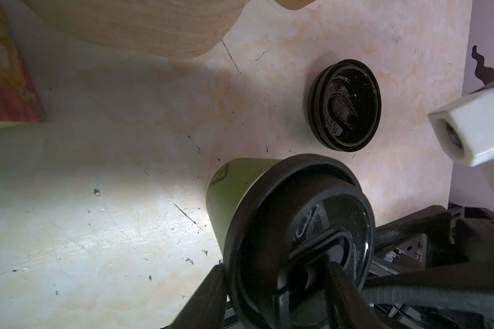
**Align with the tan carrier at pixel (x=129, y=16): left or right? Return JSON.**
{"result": "left"}

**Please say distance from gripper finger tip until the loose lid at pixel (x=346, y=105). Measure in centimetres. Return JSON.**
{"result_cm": 20.1}

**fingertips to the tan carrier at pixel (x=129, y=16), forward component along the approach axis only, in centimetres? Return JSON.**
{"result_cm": 3.2}

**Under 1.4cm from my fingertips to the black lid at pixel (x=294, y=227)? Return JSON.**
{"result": false}

